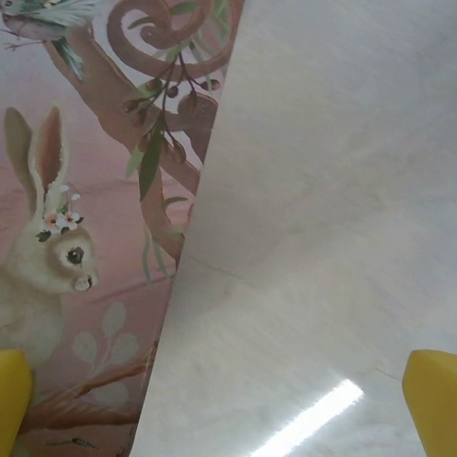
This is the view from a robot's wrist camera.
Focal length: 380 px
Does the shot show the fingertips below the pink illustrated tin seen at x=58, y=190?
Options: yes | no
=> yes
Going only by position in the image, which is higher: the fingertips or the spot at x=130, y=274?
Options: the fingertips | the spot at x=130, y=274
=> the spot at x=130, y=274
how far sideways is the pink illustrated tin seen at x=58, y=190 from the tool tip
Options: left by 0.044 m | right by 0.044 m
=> left by 0.044 m
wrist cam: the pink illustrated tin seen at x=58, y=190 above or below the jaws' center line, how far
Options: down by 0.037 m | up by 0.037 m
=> up by 0.037 m
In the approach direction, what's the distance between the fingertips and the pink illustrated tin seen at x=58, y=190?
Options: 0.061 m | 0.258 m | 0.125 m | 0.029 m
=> 0.029 m
